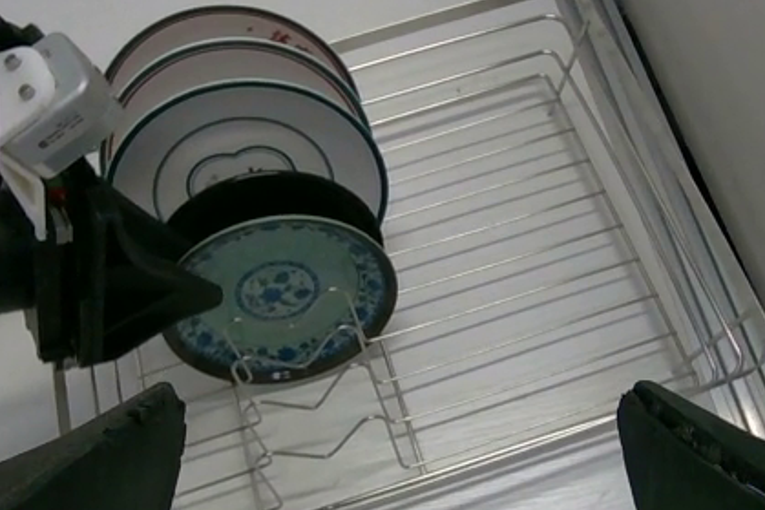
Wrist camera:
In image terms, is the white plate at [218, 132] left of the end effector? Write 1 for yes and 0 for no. 1
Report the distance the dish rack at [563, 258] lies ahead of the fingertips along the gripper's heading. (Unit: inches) 11.4 in
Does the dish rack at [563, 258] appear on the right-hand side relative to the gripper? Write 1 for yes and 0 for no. 1
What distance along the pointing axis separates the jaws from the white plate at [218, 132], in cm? 27.5 cm
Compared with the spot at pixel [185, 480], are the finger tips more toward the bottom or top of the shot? top
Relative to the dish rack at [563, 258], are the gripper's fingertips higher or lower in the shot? lower
